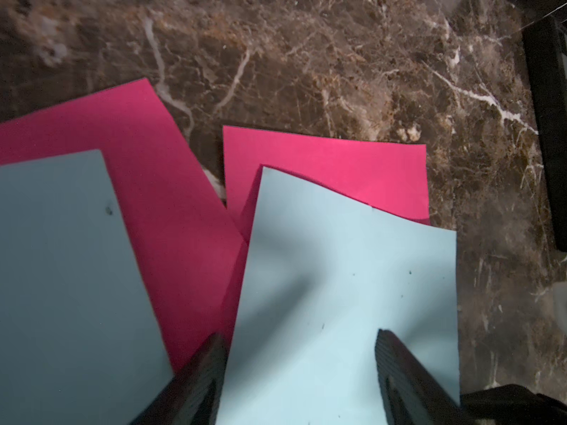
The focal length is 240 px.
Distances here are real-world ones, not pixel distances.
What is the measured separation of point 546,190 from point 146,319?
45.3 cm

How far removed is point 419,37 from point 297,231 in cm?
19.0

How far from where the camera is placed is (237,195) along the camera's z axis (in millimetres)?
108

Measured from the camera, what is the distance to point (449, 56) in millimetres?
206

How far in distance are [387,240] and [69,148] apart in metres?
0.16

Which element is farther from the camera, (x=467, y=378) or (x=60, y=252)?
(x=467, y=378)

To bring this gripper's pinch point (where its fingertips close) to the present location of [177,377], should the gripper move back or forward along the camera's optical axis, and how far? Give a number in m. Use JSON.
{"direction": "back", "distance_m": 0.023}

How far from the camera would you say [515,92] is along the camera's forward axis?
10.69 inches

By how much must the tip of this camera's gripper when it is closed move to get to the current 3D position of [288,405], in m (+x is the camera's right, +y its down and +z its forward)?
(-0.003, 0.034, 0.014)

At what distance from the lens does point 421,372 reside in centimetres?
7.0

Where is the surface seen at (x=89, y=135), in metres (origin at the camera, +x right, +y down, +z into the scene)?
(-0.067, -0.025, 0.086)

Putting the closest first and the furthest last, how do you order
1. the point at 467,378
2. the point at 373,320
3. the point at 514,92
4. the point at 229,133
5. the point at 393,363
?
the point at 393,363 → the point at 229,133 → the point at 373,320 → the point at 467,378 → the point at 514,92

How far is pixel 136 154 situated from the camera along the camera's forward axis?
91 millimetres

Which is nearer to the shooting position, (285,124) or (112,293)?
(112,293)

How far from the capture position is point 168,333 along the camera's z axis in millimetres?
92

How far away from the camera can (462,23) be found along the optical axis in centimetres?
22.4

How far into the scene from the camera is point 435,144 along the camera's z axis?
184mm

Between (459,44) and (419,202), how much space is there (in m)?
0.17

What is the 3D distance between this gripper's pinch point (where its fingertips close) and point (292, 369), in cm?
2.6

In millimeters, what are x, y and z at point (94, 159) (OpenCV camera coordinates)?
(-65, -17, 86)

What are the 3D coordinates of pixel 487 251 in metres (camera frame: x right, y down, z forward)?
(0.188, 0.034, 0.209)

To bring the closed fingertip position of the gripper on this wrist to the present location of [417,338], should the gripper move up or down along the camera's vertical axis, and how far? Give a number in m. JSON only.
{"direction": "down", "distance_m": 0.029}

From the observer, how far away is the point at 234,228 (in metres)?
0.11

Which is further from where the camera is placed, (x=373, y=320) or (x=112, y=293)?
(x=373, y=320)

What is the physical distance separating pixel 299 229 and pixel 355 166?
5.4cm

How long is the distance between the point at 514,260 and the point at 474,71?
0.611ft

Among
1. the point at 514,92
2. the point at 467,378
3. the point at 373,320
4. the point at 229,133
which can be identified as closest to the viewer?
the point at 229,133
